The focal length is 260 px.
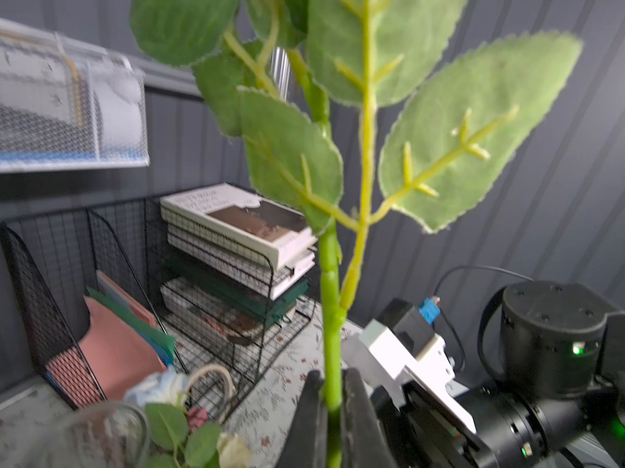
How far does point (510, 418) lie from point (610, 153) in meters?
0.463

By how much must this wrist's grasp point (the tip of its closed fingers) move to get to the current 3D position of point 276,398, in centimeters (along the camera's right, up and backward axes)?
(-7.0, -22.7, -38.4)

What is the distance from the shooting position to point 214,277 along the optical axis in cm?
53.5

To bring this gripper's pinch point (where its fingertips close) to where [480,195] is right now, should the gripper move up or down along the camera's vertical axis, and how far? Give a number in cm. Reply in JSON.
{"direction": "up", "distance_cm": 6.0}

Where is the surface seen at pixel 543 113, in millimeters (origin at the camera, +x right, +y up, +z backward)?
(54, 26, -57)

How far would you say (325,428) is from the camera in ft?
0.238

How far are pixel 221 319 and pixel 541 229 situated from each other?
62.4cm

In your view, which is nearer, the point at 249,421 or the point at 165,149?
the point at 249,421

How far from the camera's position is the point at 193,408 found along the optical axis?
42.8 cm

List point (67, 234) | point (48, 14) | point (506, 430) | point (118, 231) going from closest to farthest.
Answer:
point (506, 430), point (48, 14), point (67, 234), point (118, 231)

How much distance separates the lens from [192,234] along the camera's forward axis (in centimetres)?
51.6

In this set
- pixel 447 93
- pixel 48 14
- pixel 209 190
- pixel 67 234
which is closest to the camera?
pixel 447 93

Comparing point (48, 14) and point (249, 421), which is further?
point (249, 421)

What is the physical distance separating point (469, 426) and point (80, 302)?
587 mm

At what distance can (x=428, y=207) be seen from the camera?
71mm

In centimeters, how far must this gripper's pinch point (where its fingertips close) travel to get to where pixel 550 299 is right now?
18.5

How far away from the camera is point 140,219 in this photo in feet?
1.685

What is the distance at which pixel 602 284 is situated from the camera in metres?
0.430

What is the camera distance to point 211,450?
0.311 metres

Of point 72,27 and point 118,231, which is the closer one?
point 72,27

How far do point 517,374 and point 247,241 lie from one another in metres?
0.382

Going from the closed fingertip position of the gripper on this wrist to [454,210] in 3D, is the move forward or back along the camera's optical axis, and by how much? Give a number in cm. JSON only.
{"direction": "back", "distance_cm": 2.5}

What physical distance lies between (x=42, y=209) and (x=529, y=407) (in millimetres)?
598

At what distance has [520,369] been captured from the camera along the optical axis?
0.580 feet

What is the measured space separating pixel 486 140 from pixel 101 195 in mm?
551

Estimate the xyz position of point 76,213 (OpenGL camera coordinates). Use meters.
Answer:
(-0.362, 0.030, -0.430)

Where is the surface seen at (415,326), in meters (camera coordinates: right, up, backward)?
(0.074, -0.062, -0.182)
